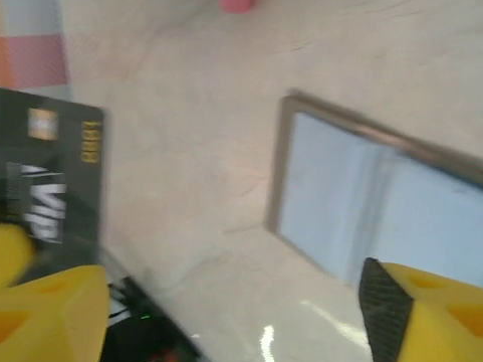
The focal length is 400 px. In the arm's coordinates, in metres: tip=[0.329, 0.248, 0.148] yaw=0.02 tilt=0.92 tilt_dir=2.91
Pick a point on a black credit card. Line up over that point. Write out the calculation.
Black credit card: pixel (48, 179)
Where the gripper would land: (478, 162)
Offset right in the image: about -0.091 m
Offset up in the image: about 0.004 m
Image right, in the arm's axes = (cos(yaw), sin(yaw)) = (cos(0.02), sin(0.02)) = (1.000, 0.020)
Image up, in the arm's axes = (-sin(yaw), cos(yaw)) = (-0.020, 1.000)
Move = offset right * image right + offset up * image up = -0.091 * (1.000, 0.020) + 0.004 * (-0.020, 1.000) = (-0.091, 0.002) m
Goal = tip + move = (0.329, 0.248) + (-0.091, 0.002) = (0.238, 0.250) m
Length of the move = sqrt((-0.091)^2 + 0.002^2) = 0.091 m
Lined up before moving (within 0.02 m)? 0.091 >= 0.02, so no
